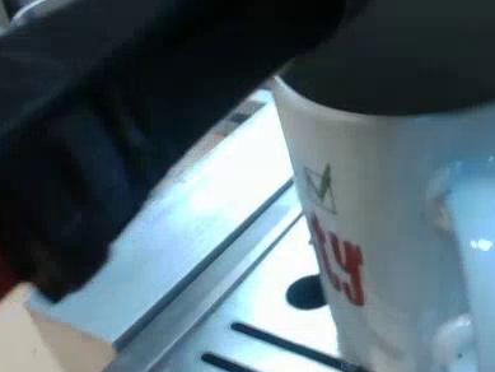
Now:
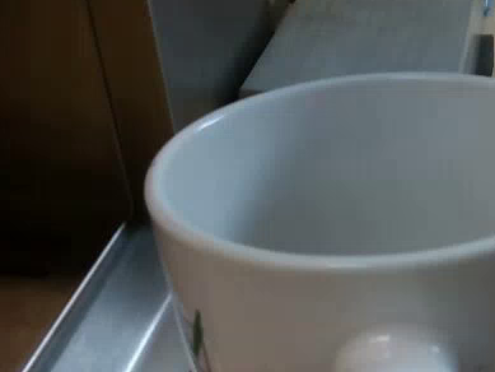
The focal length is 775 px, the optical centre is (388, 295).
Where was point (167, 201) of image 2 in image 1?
moved
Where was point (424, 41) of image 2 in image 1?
out of view
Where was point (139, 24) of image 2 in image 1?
out of view
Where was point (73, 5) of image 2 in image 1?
out of view
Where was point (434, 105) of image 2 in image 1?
out of view
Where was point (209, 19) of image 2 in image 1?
out of view
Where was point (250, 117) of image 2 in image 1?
out of view
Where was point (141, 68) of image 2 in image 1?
out of view
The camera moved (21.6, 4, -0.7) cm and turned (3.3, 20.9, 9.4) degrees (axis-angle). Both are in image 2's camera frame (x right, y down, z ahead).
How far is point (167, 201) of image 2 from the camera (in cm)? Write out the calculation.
In image 1: it moved, so can't triangulate
Depth ~ 13.4 cm
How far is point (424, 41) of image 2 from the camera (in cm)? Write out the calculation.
In image 1: out of view, so can't triangulate
Depth ~ 30.7 cm
